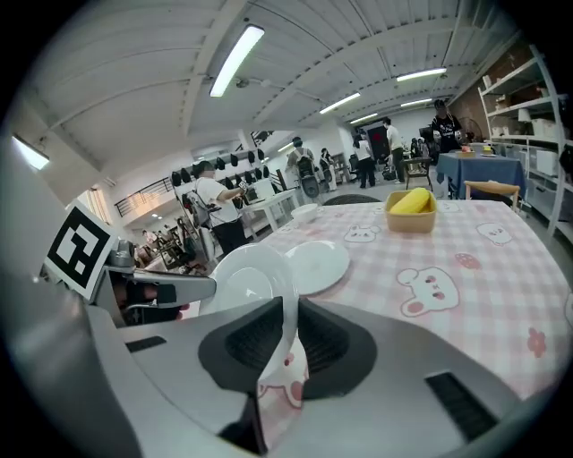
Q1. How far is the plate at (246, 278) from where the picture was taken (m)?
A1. 0.14

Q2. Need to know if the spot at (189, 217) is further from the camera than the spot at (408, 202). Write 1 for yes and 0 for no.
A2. 1

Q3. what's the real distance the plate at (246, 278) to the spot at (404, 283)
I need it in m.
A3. 0.21

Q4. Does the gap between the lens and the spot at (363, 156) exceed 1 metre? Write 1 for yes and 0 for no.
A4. 1

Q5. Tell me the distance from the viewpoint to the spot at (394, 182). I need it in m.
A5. 3.18

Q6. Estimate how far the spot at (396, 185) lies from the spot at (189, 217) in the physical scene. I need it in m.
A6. 4.83

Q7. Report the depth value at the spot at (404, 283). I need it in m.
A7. 0.15

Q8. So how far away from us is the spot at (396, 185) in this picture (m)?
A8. 2.91

